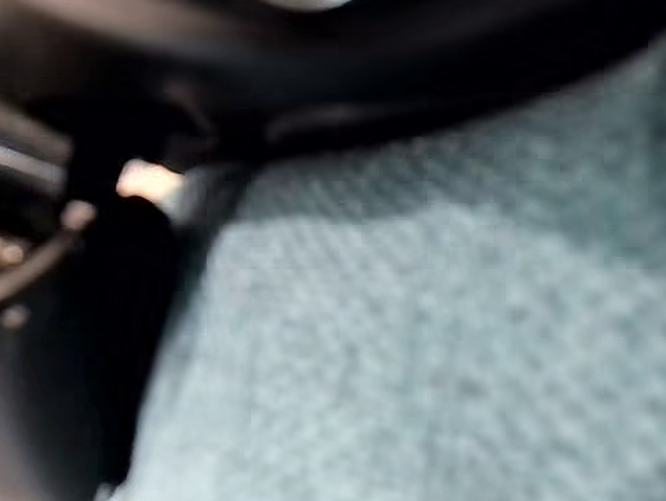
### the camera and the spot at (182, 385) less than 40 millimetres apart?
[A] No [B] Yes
[A]

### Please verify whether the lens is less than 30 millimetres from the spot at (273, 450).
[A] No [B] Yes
[A]

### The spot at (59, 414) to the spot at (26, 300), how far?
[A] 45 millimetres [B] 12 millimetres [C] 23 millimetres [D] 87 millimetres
[C]

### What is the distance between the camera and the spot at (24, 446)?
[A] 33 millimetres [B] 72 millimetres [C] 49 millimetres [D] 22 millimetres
[B]

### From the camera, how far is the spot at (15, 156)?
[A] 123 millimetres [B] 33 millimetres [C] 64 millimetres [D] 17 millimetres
[C]

